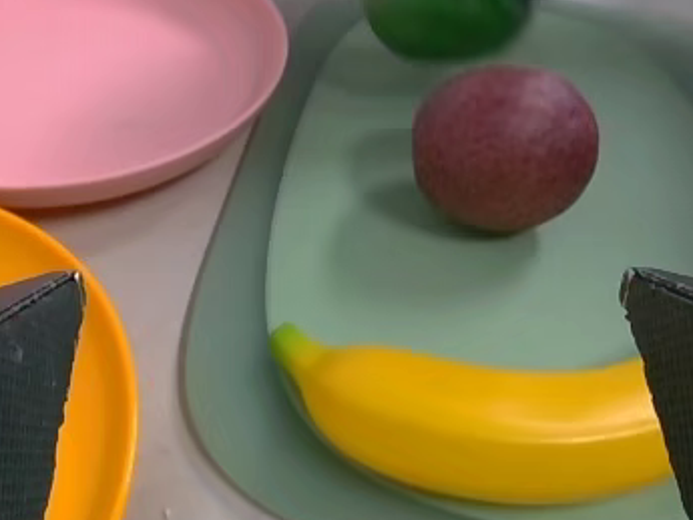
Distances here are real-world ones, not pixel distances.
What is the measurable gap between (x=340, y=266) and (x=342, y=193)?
0.123ft

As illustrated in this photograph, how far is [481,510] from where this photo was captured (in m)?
0.212

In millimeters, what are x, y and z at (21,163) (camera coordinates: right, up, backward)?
(-120, 35, -282)

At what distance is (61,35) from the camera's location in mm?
346

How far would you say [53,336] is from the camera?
8.8 centimetres

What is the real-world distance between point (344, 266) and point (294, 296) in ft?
0.074

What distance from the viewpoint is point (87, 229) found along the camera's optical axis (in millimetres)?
272

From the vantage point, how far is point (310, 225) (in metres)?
0.280

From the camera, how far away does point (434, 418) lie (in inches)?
7.85

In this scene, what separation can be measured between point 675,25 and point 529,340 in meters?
0.248

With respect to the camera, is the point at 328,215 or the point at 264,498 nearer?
the point at 264,498

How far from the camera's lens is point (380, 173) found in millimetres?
305

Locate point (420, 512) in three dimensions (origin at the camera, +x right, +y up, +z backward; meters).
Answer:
(0.019, -0.066, -0.212)

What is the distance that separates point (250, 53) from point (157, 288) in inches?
5.09

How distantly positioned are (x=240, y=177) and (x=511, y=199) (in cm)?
10.0

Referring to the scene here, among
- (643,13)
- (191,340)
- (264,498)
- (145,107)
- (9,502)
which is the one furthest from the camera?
(643,13)

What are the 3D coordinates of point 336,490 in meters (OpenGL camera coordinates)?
(-0.003, -0.061, -0.214)

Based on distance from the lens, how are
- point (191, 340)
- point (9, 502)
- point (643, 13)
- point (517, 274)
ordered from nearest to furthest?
point (9, 502) < point (191, 340) < point (517, 274) < point (643, 13)

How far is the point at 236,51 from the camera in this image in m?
0.342

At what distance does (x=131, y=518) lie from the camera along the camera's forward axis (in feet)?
0.665

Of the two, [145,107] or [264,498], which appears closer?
[264,498]

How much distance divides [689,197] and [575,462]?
0.156 metres

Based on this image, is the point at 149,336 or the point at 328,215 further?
the point at 328,215
